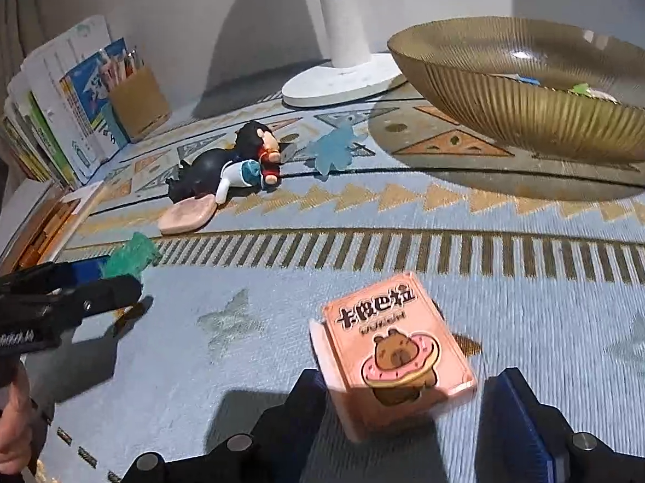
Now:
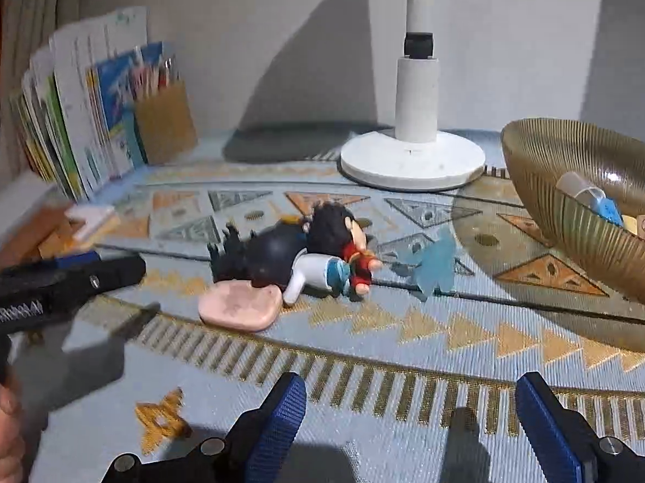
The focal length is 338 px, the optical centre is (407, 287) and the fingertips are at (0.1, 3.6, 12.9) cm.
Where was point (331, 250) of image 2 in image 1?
[249, 156]
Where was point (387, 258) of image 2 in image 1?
[303, 156]
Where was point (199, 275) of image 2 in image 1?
[164, 206]
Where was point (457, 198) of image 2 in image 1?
[379, 102]
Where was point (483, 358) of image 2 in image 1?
[365, 213]
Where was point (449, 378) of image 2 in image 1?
[330, 231]
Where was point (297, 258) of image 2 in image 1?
[224, 168]
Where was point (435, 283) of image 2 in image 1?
[330, 164]
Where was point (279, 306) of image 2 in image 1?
[212, 207]
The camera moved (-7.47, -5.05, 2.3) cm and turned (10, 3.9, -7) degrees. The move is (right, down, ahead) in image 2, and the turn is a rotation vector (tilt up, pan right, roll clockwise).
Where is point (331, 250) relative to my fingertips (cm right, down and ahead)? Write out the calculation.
Match in image 1: (249, 156)
Lens distortion: too large to triangulate
Depth by eye ≈ 19.7 cm
Right of the camera ≈ -4.6 cm
Down from the camera ≈ -2.3 cm
From the fingertips = (right, down, depth) - fingertips = (-4.6, -2.3, 19.7) - (0.1, 3.6, 12.9) = (-4.7, -5.9, 6.8) cm
Is that point where the fingertips would close? no
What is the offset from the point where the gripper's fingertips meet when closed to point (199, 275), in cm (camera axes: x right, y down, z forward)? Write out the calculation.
Match in image 1: (164, 206)
Lens distortion: too large to triangulate
Depth by eye ≈ 21.3 cm
Right of the camera ≈ -15.2 cm
Down from the camera ≈ -0.9 cm
From the fingertips = (right, down, depth) - fingertips = (-15.2, -0.9, 21.3) - (0.1, 3.6, 12.9) = (-15.3, -4.5, 8.4) cm
Is that point where the fingertips would close? no
